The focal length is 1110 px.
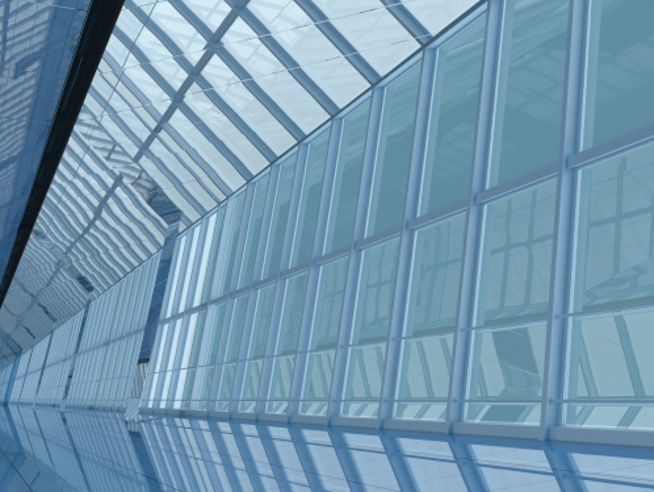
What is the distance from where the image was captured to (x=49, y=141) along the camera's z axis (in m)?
13.6

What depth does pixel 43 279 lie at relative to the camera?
32240 millimetres

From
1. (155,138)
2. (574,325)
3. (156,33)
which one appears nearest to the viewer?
(156,33)

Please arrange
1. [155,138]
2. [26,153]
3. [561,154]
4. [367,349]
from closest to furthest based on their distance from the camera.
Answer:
[561,154]
[26,153]
[155,138]
[367,349]

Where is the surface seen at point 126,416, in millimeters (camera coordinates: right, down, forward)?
(-4533, 3667, 26667)

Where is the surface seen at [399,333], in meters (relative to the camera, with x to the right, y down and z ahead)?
(0.85, 0.96, 13.74)

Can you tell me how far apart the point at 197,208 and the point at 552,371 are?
16902mm

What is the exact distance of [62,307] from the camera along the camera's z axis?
50.4 metres

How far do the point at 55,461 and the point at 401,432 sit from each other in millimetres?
4871

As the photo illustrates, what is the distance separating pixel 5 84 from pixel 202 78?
221 centimetres

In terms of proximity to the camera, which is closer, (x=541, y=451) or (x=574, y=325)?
(x=541, y=451)

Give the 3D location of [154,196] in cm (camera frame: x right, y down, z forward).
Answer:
(-324, -94, 2116)

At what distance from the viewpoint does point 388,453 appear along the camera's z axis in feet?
33.9

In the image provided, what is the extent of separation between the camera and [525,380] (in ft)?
114

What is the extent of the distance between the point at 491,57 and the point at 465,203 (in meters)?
1.63

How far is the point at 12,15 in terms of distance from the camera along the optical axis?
856 centimetres

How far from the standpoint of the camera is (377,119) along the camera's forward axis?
1616 centimetres

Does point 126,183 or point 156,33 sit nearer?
point 156,33

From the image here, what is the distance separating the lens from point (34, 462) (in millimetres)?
15229

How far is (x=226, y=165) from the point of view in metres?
19.9

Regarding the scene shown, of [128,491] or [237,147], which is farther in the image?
[237,147]

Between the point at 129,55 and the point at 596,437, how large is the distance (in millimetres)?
4991

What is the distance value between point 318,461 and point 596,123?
33.0 meters
